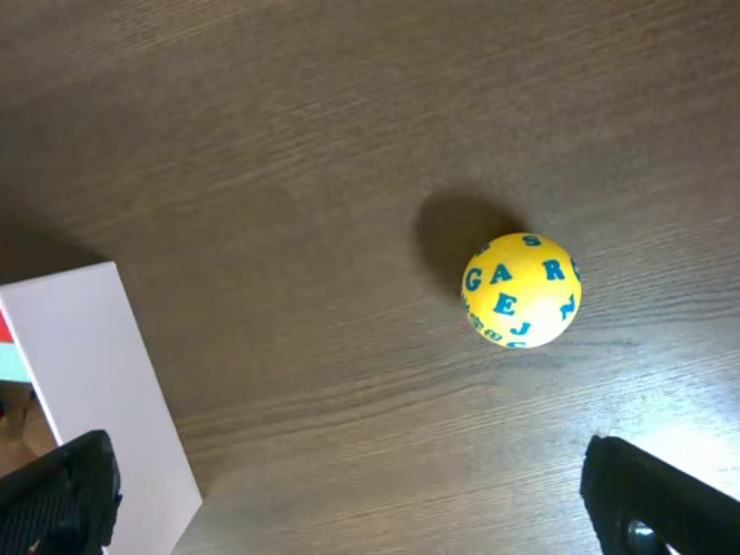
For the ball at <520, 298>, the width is 6.2 cm.
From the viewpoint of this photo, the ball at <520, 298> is 26.1 cm away.
